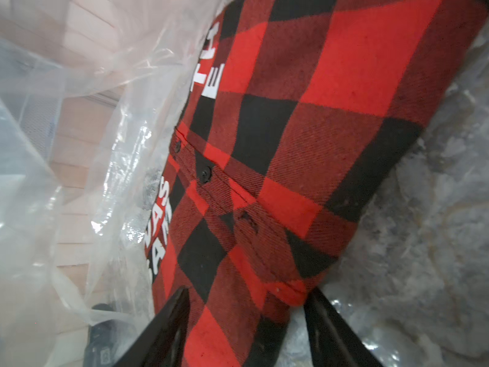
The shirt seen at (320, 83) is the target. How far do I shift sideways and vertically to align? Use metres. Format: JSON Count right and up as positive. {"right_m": 0.031, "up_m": 0.083}
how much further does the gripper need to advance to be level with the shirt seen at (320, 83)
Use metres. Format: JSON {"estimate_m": 0.040}
